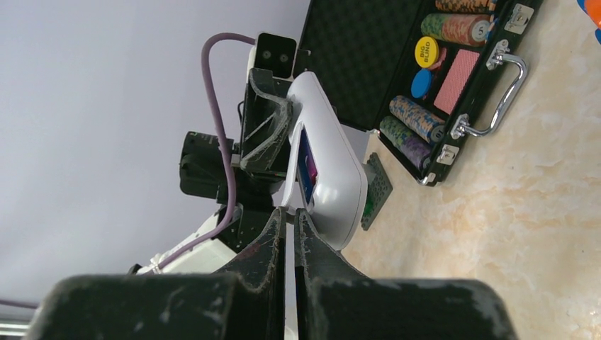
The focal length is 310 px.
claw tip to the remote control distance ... 34 mm.
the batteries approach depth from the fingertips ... 24 mm.
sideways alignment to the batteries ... Right: 8 mm.
